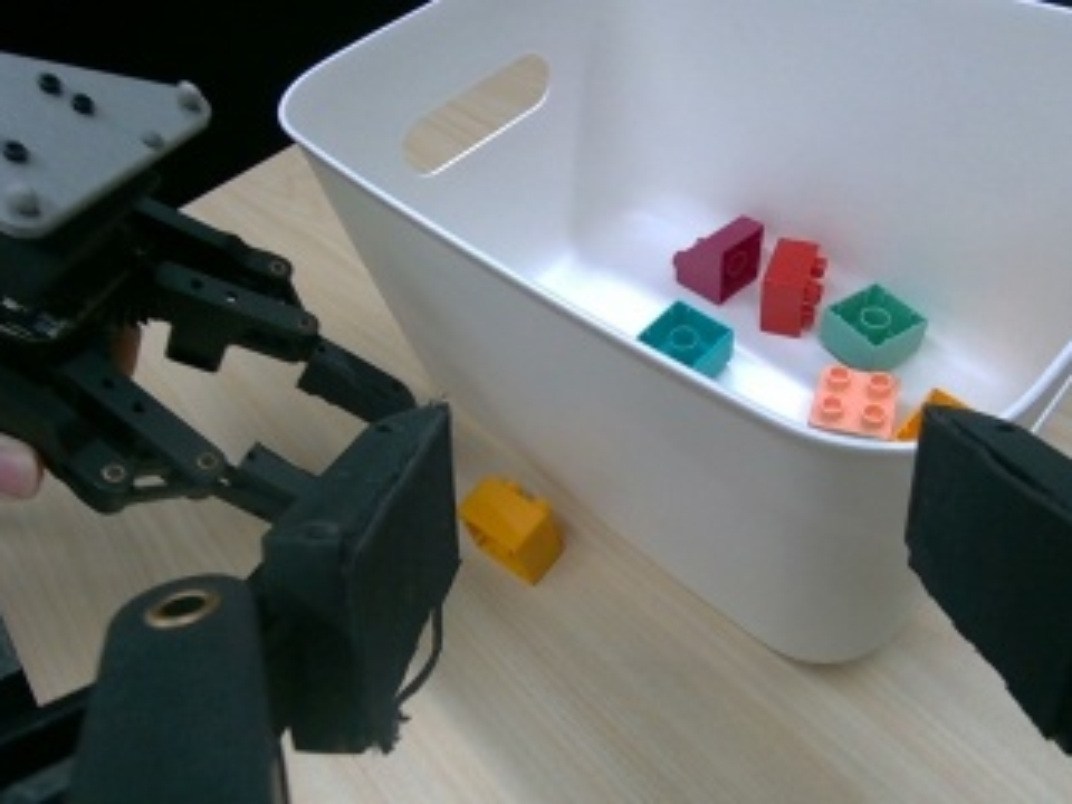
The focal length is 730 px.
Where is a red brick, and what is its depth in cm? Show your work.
Position in the image: (788, 286)
Opposite edges: (792, 242), (792, 336)
Size in pixels = 336 - 242 = 94 px
Real size ≈ 4.3 cm
Depth = focal length · real size / size in pixels = 730 · 4.3 / 94 = 33.4 cm
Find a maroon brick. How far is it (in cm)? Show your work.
Position in the image: (718, 256)
Opposite edges: (688, 286), (761, 238)
Size in pixels = √((761 - 688)² + (286 - 238)²) = 87 px
Real size ≈ 4.1 cm
Depth = focal length · real size / size in pixels = 730 · 4.1 / 87 = 34.4 cm
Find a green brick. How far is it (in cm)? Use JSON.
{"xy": [872, 323], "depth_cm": 32.2}
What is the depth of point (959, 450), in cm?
7.8
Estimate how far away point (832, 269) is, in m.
0.349
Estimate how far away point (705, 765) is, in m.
0.238
